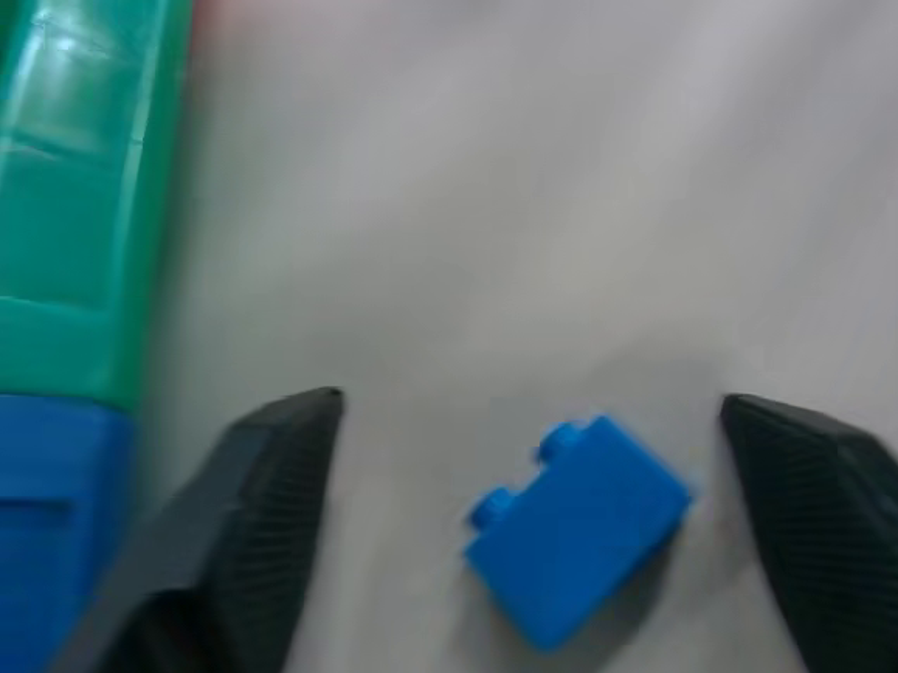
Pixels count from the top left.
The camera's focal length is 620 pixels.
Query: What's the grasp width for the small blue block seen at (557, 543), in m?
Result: 0.020 m, roughly.
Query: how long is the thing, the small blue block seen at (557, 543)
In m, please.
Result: My estimate is 0.032 m.
